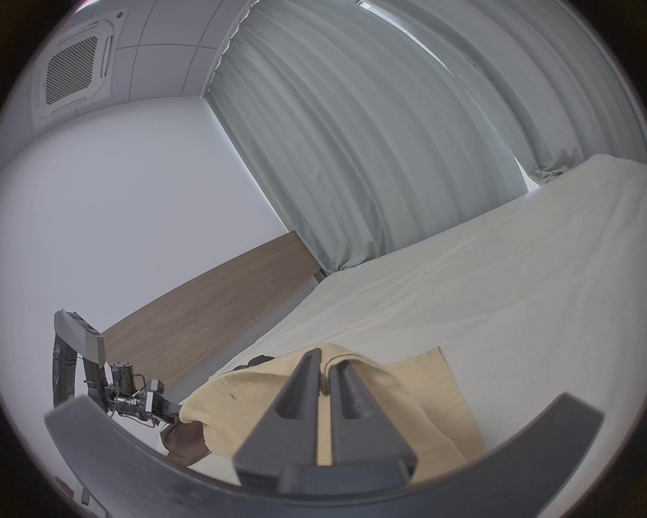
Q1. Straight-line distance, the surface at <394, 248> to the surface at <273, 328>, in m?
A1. Estimated: 0.855 metres.

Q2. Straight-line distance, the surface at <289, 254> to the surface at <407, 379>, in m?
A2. Estimated: 1.168 metres.

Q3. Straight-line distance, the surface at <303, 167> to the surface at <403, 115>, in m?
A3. Estimated: 0.720 metres.

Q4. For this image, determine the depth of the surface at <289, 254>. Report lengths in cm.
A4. About 131.3 centimetres.

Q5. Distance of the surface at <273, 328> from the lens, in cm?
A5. Maybe 90.1 centimetres.

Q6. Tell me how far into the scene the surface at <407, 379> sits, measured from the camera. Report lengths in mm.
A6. It's about 241 millimetres away.

